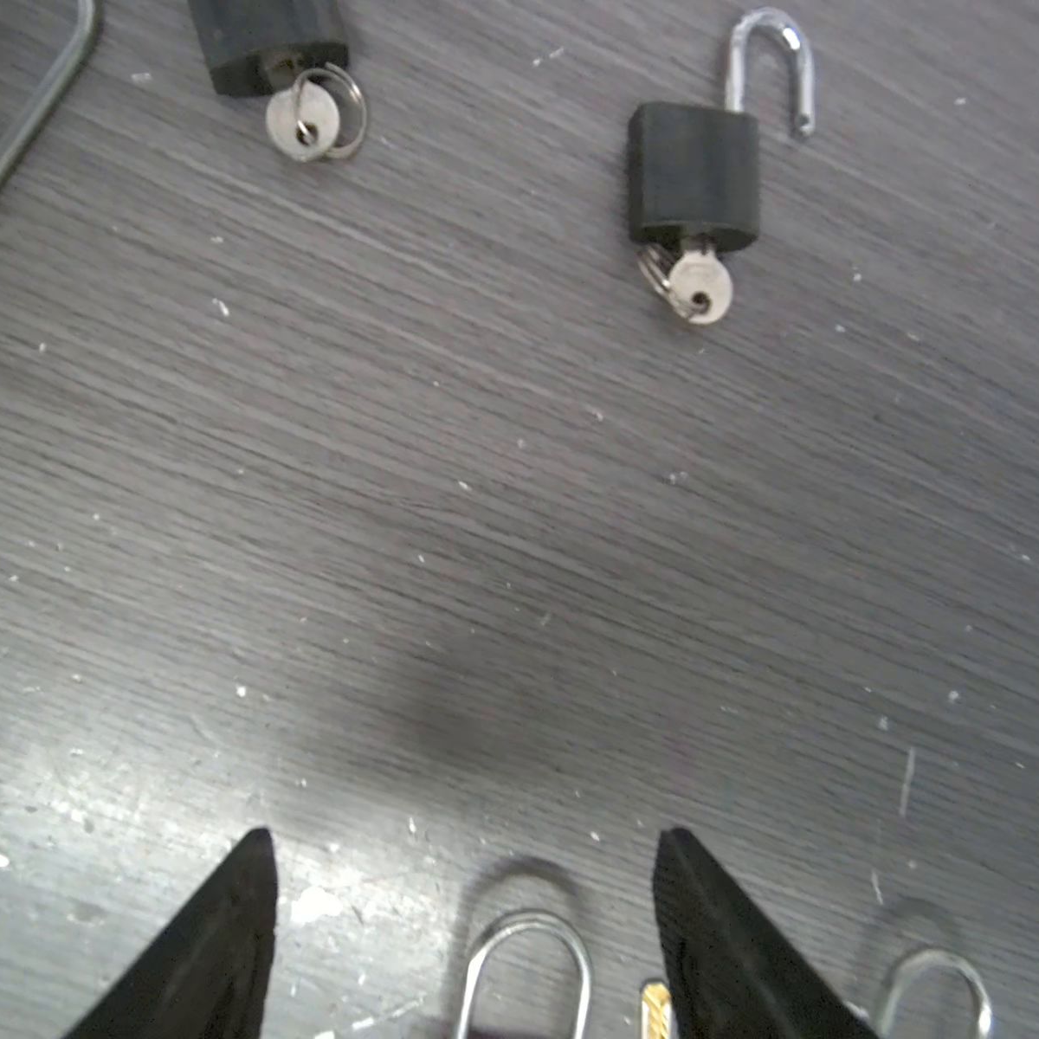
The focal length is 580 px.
**Question:** Guess how far the silver key @ (x=304, y=132) is from the lens.
A: 287mm
B: 134mm
**Answer:** B

**Question:** Grasp planning: width of the silver key @ (x=304, y=132)?
**Answer:** 17mm

